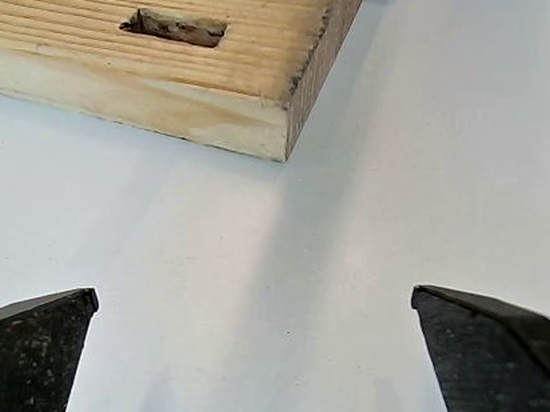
From this vantage point, how far off is the surface at [251, 214]? Answer in a sentence.
From the lens, the surface at [251, 214] is about 15.4 cm away.
From the camera, how far is the surface at [311, 74]? Answer in a sentence.
Seen from the camera, the surface at [311, 74] lies at a depth of 16.8 cm.
Tell me how far into the scene the surface at [470, 178] sits, measured from the camera. Answer in a sentence.
The camera is separated from the surface at [470, 178] by 16.0 cm.
